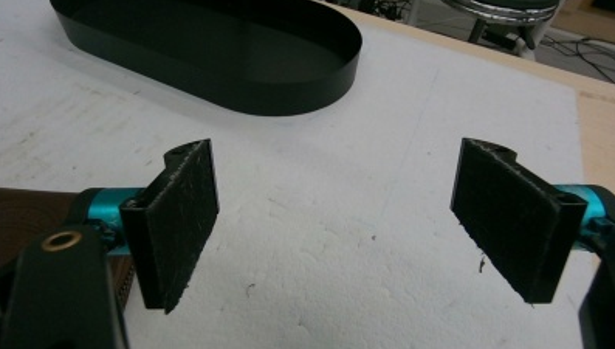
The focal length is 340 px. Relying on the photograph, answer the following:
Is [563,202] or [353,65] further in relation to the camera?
[353,65]

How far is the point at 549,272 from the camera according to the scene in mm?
76

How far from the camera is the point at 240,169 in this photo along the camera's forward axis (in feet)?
0.720

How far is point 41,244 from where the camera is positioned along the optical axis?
6.3 cm

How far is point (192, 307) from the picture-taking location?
159mm

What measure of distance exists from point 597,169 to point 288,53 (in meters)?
0.269

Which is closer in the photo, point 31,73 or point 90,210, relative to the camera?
point 90,210

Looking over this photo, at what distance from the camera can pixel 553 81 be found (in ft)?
1.087

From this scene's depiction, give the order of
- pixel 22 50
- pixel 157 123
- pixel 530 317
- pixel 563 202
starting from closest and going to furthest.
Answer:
pixel 563 202, pixel 530 317, pixel 157 123, pixel 22 50

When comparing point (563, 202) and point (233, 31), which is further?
point (233, 31)

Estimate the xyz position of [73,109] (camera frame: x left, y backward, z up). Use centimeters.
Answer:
(17.2, -24.6, 4.8)

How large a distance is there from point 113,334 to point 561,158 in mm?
302

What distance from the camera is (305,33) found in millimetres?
346

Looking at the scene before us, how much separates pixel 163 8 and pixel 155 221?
37.0 cm

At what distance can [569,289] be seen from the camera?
18.1 cm

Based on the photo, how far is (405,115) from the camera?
0.892ft

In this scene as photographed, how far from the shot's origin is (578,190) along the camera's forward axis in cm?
8.1

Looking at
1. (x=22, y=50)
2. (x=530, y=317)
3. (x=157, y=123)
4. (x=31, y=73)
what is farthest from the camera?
(x=22, y=50)

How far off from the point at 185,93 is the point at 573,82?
371 millimetres

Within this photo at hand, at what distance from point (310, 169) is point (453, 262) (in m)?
0.102

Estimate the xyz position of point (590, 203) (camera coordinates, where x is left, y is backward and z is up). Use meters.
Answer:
(-0.066, -0.077, -0.007)

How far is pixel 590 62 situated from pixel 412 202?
6.873 ft

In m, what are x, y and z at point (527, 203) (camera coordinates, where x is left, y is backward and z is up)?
(-0.052, -0.079, -0.007)
